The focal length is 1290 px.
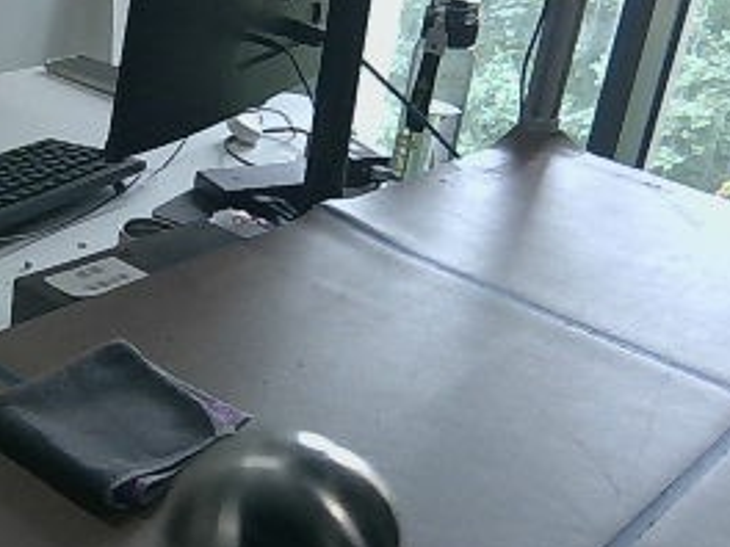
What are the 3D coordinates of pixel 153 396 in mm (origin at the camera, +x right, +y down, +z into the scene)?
(-129, 75, 777)

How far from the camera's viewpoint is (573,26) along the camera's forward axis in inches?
53.70

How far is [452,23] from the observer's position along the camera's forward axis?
1398 mm

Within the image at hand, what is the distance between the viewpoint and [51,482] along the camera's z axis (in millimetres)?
700

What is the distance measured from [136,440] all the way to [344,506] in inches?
24.77

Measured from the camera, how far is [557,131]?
142.9 centimetres

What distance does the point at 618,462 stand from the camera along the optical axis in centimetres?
83.5

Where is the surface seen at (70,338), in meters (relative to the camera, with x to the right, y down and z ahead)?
(-0.198, 0.044, 0.852)

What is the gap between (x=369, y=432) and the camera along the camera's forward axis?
2.670ft

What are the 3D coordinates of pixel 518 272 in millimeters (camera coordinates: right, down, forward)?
(124, -1, 1084)

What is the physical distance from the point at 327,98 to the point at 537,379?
0.482 m

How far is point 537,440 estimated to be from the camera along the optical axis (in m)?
0.842

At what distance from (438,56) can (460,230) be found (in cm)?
33.0

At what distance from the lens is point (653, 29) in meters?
2.774

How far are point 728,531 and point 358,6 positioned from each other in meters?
0.665

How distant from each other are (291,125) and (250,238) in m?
0.549

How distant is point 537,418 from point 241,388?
0.195 meters

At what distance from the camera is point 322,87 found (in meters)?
1.295
